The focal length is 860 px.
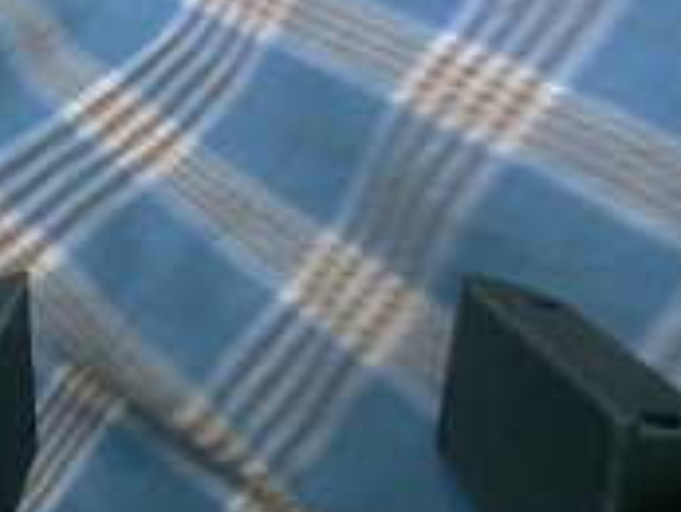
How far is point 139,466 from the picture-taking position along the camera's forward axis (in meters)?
0.121

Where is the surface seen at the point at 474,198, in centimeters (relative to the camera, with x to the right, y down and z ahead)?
(2.0, -0.9, 14.1)

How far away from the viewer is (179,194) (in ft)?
0.459

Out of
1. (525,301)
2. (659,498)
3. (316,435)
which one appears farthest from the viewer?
(316,435)

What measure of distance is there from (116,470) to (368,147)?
0.216 ft

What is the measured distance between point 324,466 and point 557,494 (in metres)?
0.047

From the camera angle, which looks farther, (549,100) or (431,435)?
(549,100)

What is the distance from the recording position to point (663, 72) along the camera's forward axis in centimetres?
15.2

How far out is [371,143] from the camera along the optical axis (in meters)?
0.145

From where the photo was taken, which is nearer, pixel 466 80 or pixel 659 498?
pixel 659 498

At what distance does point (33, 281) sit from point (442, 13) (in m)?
0.084

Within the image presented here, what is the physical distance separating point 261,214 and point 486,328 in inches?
2.19

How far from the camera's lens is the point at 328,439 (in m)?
0.125

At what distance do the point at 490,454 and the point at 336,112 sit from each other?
73mm

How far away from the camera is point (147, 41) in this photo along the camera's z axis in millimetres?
152

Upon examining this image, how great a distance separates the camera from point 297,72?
0.151 meters

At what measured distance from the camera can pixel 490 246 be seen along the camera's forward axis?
0.136 m

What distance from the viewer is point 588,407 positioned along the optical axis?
0.078 m

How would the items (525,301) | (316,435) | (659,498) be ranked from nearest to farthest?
(659,498)
(525,301)
(316,435)

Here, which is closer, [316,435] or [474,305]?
[474,305]

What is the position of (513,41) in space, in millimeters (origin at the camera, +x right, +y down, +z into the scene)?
(28, -36, 154)

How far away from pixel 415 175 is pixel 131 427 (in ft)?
0.197

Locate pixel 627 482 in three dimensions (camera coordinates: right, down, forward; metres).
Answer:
(0.023, 0.018, 0.075)
